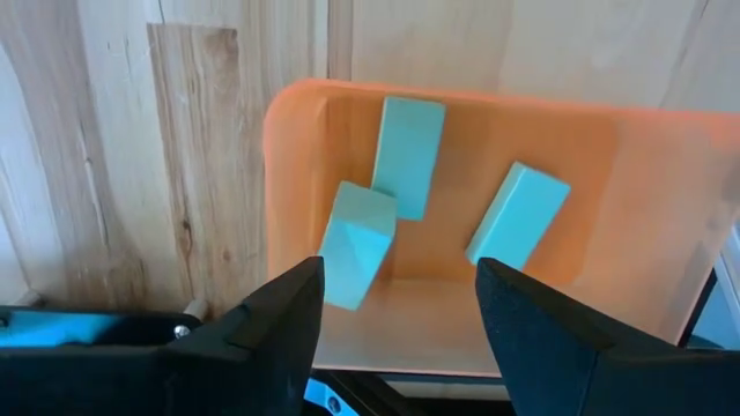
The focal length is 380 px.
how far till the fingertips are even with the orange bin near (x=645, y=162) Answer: 11.1 cm
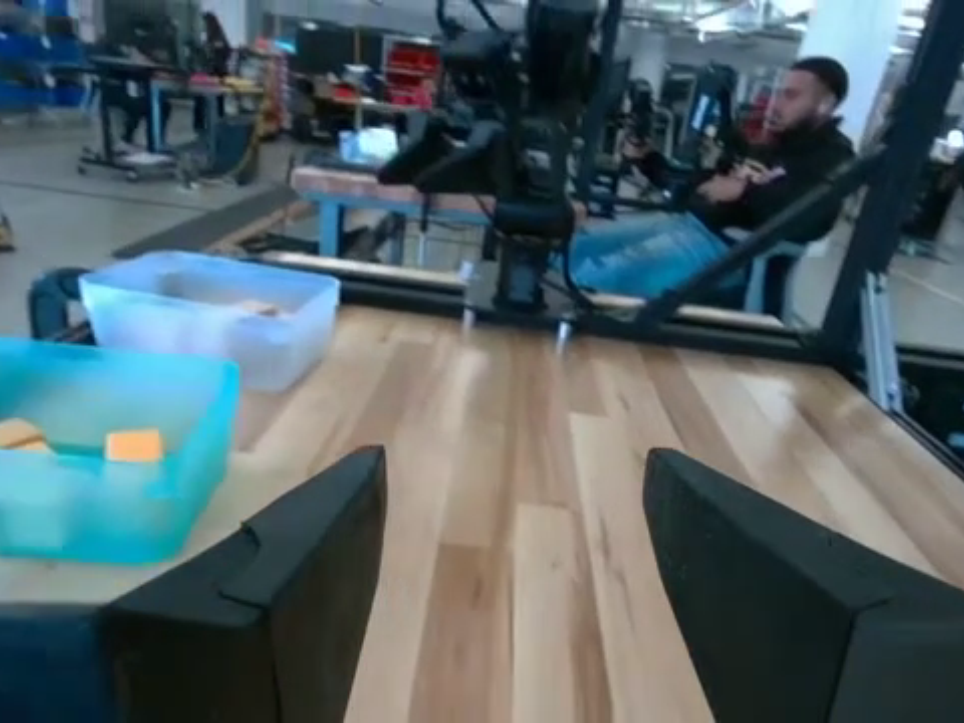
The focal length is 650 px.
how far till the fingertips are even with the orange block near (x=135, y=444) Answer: 24.0 cm
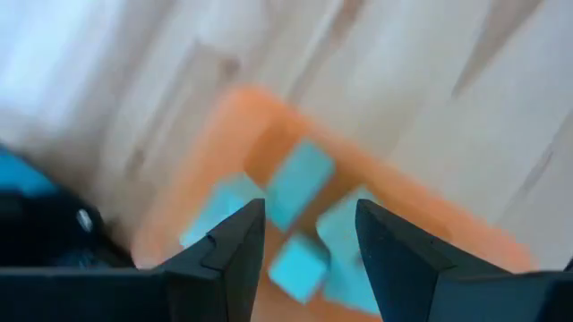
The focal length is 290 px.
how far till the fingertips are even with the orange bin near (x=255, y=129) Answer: 12.7 cm
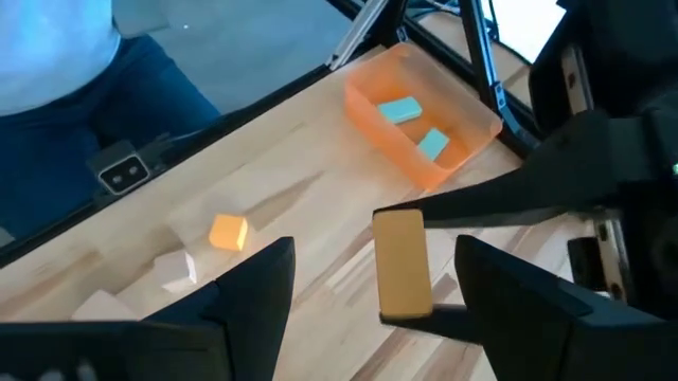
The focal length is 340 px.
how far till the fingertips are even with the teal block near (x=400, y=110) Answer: 40.6 cm
